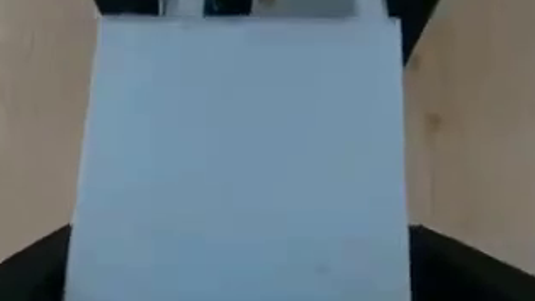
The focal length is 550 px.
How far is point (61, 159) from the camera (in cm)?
14.5
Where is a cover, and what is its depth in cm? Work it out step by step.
Pixel: (240, 230)
Opposite edges: (72, 243), (405, 243)
Span in the image = 405 - 72 = 333 px
Actual span ≈ 5.0 cm
Depth = focal length * actual span / span in the image = 550 * 5.0 / 333 = 8.3 cm
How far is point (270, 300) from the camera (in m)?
0.081
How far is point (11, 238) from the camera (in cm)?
13.9
